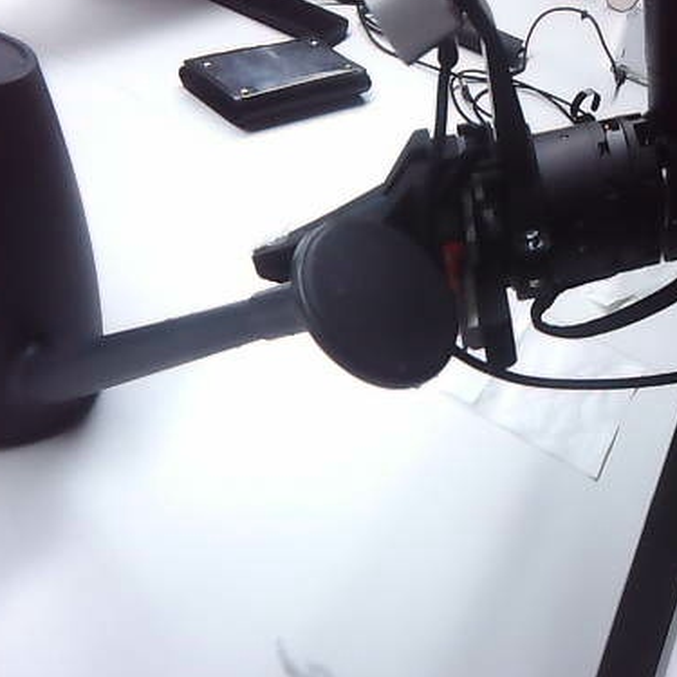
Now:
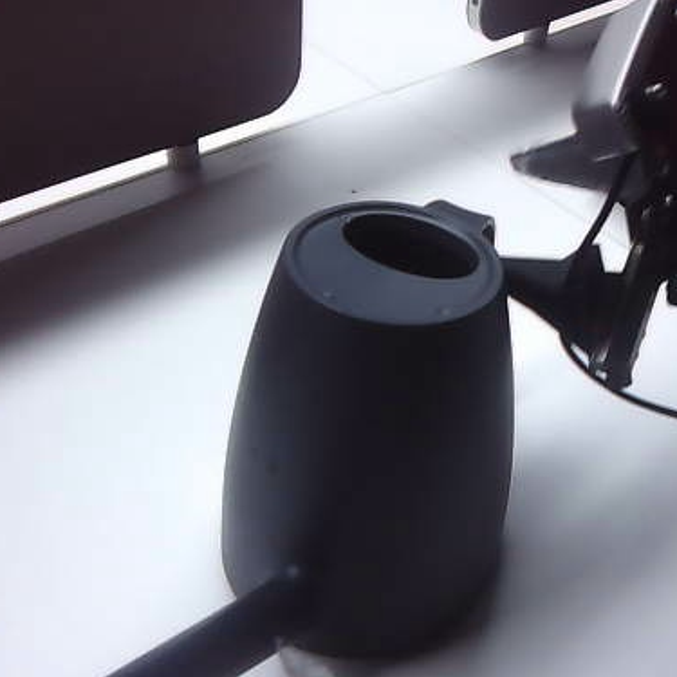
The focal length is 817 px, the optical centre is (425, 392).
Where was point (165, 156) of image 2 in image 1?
out of view
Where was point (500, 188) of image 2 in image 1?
[87, 88]
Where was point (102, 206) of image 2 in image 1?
out of view
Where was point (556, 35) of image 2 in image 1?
out of view
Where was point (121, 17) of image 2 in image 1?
out of view
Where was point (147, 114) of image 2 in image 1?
out of view
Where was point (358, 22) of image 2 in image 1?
out of view
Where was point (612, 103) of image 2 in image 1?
moved
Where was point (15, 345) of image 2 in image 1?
out of view
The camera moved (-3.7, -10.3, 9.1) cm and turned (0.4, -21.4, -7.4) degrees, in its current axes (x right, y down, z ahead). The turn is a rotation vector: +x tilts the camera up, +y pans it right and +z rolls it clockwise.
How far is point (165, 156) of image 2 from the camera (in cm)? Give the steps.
In image 1: out of view, so can't triangulate
Depth by eye ≈ 61.1 cm
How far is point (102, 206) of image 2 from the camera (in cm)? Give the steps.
In image 1: out of view, so can't triangulate
Depth by eye ≈ 56.8 cm
